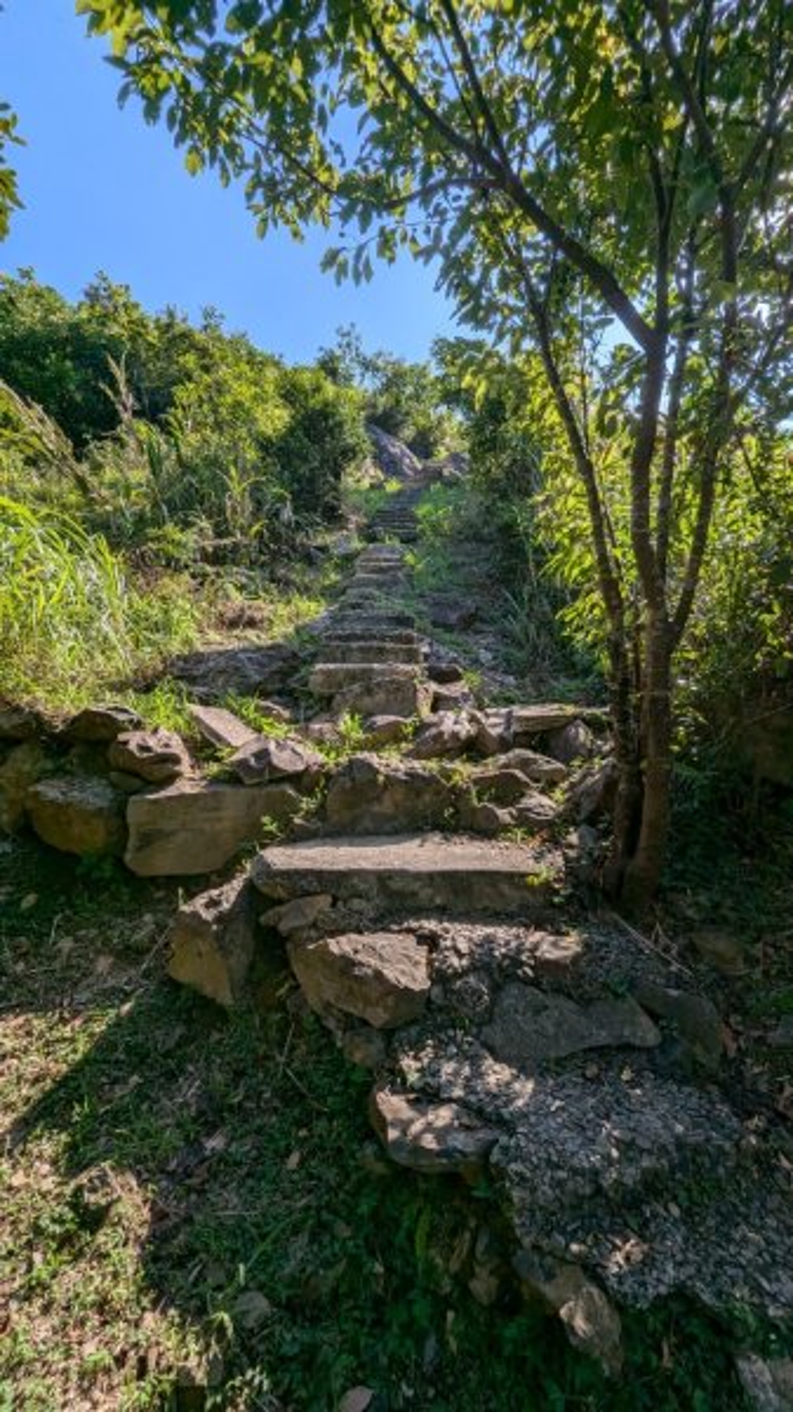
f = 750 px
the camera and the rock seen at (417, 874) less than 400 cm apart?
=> Yes.
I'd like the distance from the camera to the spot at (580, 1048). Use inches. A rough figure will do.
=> The camera is 74 in from the spot at (580, 1048).
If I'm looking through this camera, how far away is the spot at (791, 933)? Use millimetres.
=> Looks like 2130 mm.
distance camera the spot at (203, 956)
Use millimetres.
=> The depth is 2162 mm.
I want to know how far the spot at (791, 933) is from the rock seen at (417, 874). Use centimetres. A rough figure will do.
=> I'd say 108 cm.
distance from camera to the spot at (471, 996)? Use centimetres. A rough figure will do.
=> The depth is 194 cm.
